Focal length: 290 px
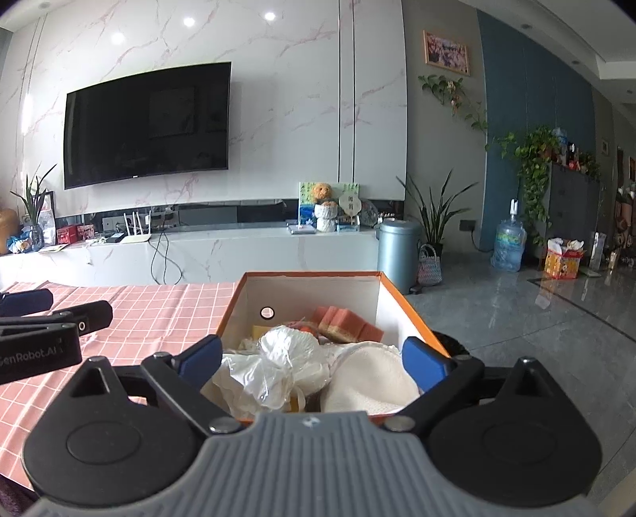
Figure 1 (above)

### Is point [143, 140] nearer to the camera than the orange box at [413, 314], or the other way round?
The orange box at [413, 314]

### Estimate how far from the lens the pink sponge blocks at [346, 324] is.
0.36 m

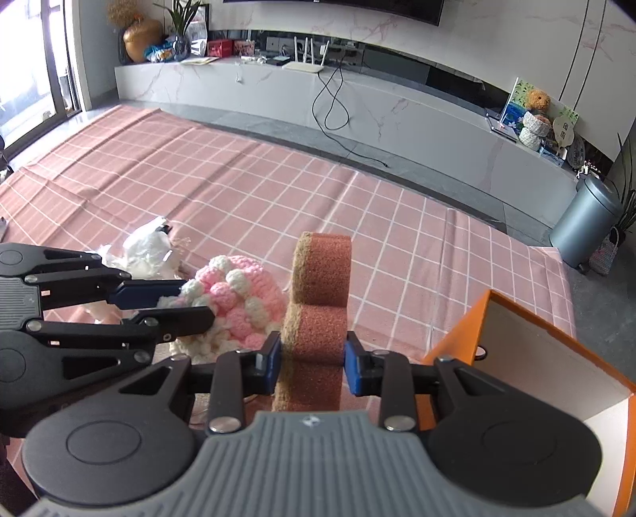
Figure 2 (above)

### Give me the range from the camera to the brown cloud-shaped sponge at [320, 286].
0.15 m

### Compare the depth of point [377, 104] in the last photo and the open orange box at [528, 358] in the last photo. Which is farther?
Point [377, 104] in the last photo

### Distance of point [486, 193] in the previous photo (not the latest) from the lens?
2.10 m

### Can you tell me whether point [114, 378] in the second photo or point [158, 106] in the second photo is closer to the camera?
Point [114, 378] in the second photo

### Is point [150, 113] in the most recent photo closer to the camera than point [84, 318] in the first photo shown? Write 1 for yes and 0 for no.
0

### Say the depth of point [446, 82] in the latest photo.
1.20 m

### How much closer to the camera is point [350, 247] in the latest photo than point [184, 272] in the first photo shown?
1.48 m

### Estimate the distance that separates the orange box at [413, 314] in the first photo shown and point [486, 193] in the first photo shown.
2.30 m

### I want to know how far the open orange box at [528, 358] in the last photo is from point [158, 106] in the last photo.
2.25 m

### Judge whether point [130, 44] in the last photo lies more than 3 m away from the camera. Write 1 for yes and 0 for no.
0

